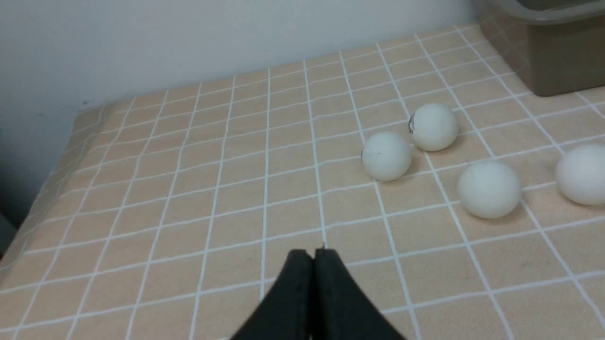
### Quick one: depth of the point at column 425, row 123 in meters?
Its depth is about 0.344 m.

### Find which of the point at column 244, row 294 and the point at column 208, row 82 lies farther from the camera.
The point at column 208, row 82 lies farther out.

### Can you tell how far the point at column 167, row 140 is from the camera in meters?
Roughly 0.483 m from the viewpoint.

### Which is farther out, the point at column 275, row 133 or the point at column 298, row 66?
The point at column 298, row 66 is farther.

### Find out if the point at column 130, row 57 is farther than 0.3 m from the camera
Yes or no?
Yes.

### How far is the point at column 298, row 66 to the point at column 244, row 294 in meters?
Looks like 0.340 m.

### Estimate the true distance between the point at column 167, row 140 and the point at column 130, row 57. In meters, please.
Straight line: 0.163 m.

